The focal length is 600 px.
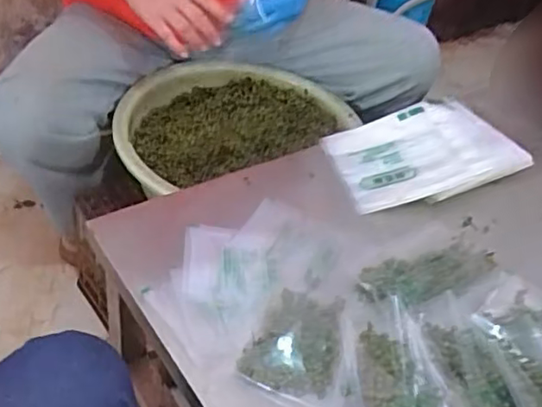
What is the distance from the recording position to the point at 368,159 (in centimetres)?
80.2

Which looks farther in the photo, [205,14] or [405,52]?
[405,52]

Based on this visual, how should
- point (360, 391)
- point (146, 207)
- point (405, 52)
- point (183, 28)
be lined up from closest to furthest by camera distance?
1. point (360, 391)
2. point (146, 207)
3. point (183, 28)
4. point (405, 52)

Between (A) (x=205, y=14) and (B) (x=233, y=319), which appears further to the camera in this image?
(A) (x=205, y=14)

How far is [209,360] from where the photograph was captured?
21.00 inches

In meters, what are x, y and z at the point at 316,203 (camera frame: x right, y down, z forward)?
(0.050, 0.001, 0.733)

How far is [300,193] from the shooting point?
2.432 feet

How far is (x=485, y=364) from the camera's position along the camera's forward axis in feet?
1.850

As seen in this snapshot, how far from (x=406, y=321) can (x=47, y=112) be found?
54.1 cm

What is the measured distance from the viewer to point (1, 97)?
0.784 metres

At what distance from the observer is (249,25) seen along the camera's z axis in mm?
946

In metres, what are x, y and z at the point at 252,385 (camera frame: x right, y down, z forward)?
(-0.017, 0.159, 0.524)

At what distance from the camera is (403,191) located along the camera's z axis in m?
0.764

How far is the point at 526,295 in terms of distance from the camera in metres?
0.650

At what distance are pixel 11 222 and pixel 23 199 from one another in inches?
2.36

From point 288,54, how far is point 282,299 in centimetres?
63.5

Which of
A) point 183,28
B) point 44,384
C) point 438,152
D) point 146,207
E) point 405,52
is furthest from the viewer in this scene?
point 405,52

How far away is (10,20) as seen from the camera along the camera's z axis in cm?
131.4

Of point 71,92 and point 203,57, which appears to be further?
point 203,57

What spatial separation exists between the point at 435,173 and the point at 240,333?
0.351 m

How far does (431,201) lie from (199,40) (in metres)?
0.410

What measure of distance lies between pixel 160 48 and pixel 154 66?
0.033 meters

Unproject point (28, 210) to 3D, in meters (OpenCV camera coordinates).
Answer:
(-0.539, 0.013, 1.286)
